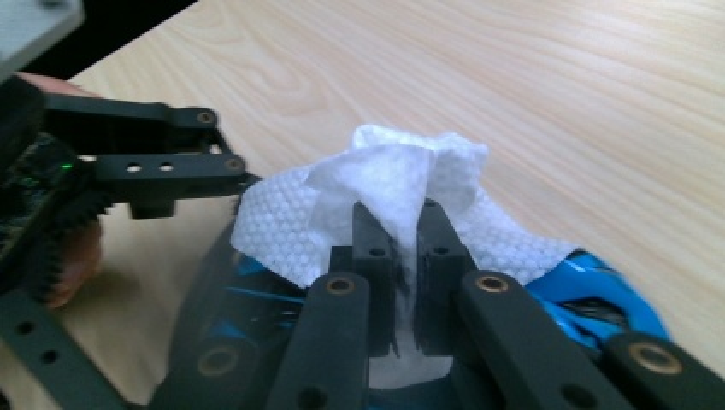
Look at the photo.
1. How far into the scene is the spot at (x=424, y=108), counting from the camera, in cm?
Approx. 19.5 centimetres.
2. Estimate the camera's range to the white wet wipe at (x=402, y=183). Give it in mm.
Approx. 90 millimetres.
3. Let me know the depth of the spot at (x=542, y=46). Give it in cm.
Approx. 19.8 centimetres.
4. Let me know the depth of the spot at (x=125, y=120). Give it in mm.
Approx. 128 millimetres.
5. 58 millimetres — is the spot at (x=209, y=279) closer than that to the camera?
No.
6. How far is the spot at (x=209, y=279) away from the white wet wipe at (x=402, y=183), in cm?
Approx. 8.4 centimetres.
